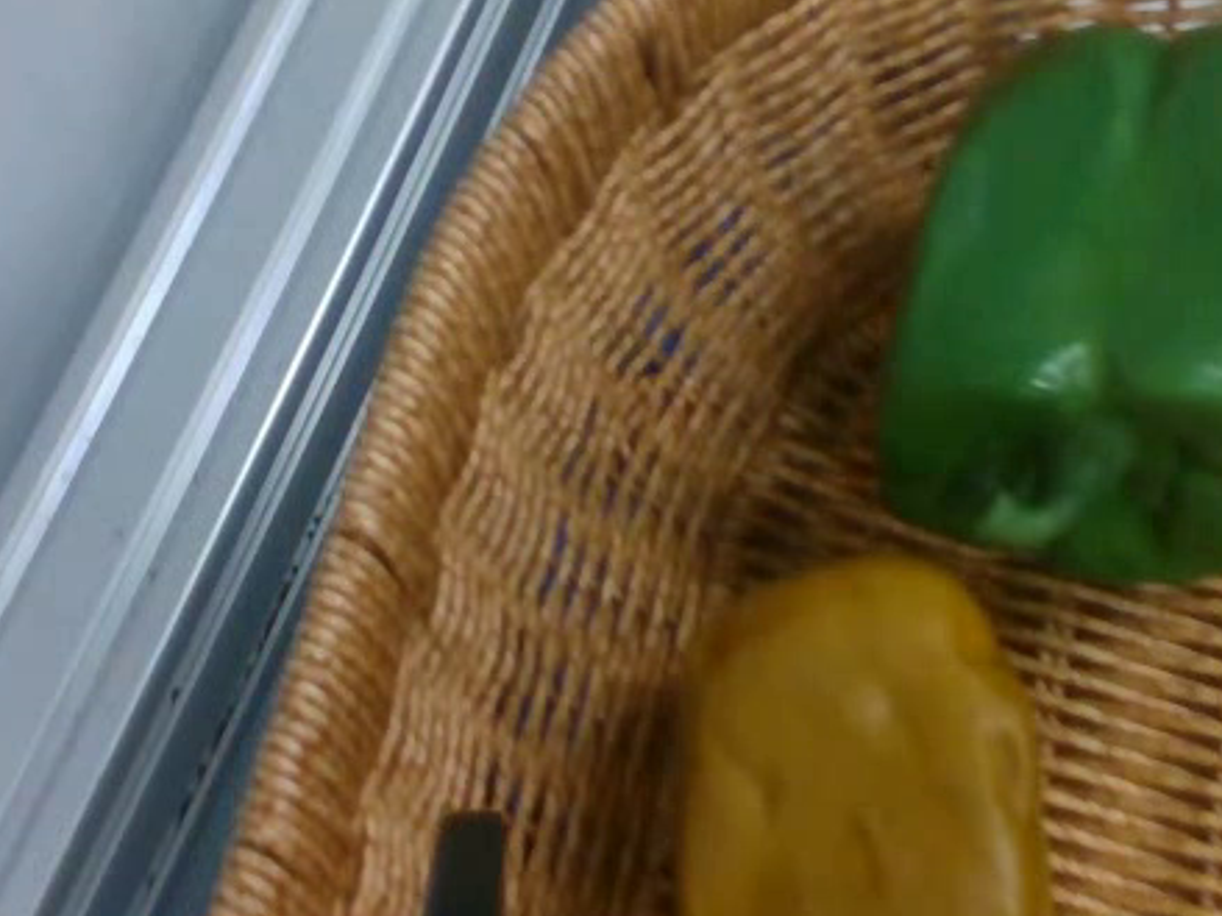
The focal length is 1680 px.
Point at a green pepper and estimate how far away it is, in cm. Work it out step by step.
Position in the image: (1120, 313)
Opposite edges: (1070, 574), (1160, 36)
Span in the image = √((1160 − 1070)² + (574 − 36)²) = 545 px
Physical span ≈ 8.7 cm
Depth = focal length × physical span ÷ span in the image = 1680 × 8.7 ÷ 545 = 26.8 cm
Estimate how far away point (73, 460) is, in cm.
41.4
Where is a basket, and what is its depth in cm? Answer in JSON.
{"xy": [510, 508], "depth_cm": 28.2}
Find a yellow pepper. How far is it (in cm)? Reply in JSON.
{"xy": [872, 842], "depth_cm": 23.6}
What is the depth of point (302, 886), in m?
0.236
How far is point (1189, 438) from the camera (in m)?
0.246
